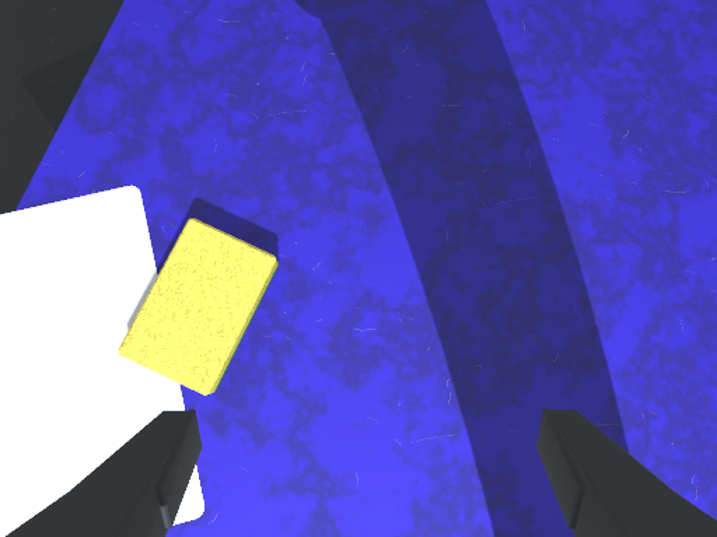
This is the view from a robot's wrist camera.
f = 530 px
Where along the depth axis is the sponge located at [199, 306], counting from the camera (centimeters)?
38.8 centimeters
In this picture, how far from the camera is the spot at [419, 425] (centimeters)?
40.8 centimeters
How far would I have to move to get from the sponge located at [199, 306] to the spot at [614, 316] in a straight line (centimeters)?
32.4 centimeters
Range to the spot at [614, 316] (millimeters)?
429 millimeters
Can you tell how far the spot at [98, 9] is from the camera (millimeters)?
953 millimeters
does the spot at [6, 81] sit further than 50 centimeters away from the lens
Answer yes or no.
Yes
